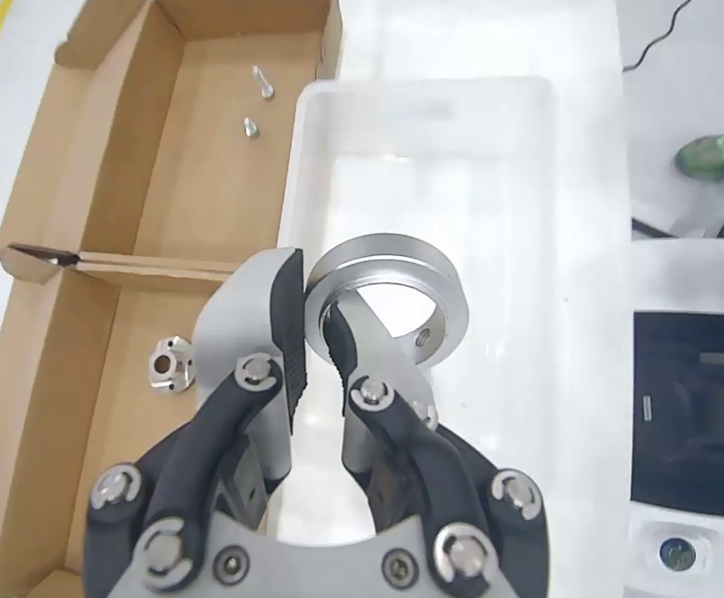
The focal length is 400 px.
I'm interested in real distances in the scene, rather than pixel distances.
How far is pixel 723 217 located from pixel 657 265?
0.55 meters

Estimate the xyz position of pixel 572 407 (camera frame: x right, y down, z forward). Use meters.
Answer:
(0.171, 0.089, 0.344)

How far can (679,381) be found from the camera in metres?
0.70

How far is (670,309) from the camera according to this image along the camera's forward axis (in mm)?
685

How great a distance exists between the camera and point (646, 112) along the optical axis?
112.5cm

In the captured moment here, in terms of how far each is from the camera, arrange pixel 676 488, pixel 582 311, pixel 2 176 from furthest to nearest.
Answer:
pixel 2 176
pixel 676 488
pixel 582 311

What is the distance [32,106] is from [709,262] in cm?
209.7

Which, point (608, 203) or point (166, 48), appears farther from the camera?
point (166, 48)

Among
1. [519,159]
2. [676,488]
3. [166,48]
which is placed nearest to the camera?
[519,159]

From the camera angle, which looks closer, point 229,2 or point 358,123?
point 358,123

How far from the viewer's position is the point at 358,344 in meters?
0.10

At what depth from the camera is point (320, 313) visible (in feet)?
0.41

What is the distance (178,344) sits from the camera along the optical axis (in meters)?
0.38

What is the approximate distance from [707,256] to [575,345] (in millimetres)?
546

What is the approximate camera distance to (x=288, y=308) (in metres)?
0.11

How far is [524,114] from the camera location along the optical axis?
33.0cm

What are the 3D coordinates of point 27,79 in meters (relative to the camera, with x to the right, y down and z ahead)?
(-1.347, -0.890, 1.383)

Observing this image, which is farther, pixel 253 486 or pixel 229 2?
pixel 229 2

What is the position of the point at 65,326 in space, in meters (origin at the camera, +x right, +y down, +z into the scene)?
(-0.289, 0.028, 0.354)

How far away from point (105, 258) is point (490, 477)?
1.228 ft

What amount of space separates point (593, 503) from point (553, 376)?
0.14 meters

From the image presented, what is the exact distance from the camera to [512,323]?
36.2cm

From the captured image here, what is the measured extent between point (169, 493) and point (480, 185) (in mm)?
384
